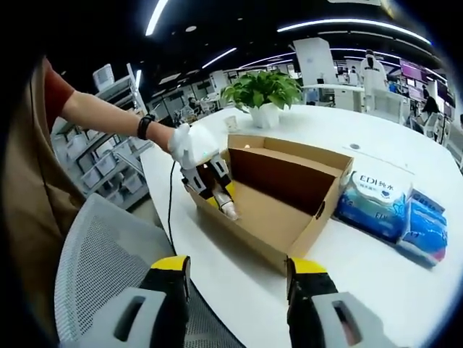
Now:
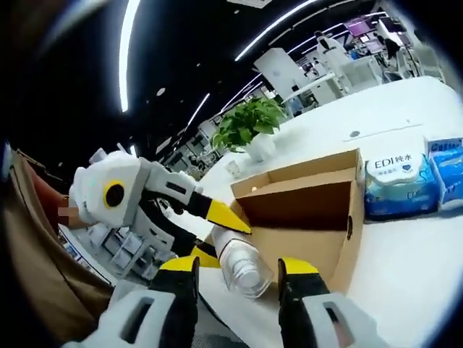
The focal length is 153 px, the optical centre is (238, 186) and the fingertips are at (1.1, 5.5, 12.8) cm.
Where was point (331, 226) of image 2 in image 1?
[301, 207]
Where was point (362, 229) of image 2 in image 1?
[327, 221]
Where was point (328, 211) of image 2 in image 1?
[304, 191]
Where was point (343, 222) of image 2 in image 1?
[315, 206]
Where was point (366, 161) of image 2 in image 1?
[354, 171]
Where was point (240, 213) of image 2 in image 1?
[228, 162]
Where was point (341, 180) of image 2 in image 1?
[328, 172]
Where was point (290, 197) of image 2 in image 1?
[277, 166]
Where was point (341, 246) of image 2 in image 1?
[306, 226]
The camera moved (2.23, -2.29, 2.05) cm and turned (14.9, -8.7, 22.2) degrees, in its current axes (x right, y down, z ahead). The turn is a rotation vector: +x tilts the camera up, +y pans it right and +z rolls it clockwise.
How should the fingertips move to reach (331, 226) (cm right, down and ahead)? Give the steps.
Match in image 1: (301, 207)
Lens distortion: too large to triangulate
Depth by eye: about 23.2 cm
Right of the camera: about 16.8 cm
Down from the camera: about 7.1 cm
Offset = (right, down, depth) - fingertips = (16.8, 7.1, 23.2) - (1.1, 5.5, 12.8) = (15.7, 1.6, 10.4) cm
Between the fingers? no
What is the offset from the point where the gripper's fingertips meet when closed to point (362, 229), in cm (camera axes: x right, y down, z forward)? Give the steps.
Match in image 1: (327, 221)
Lens distortion: too large to triangulate
Depth by eye: about 17.2 cm
Right of the camera: about 19.1 cm
Down from the camera: about 6.5 cm
Offset = (right, down, depth) - fingertips = (19.1, 6.5, 17.2) - (1.1, 5.5, 12.8) = (18.0, 1.0, 4.4) cm
Between the fingers? no
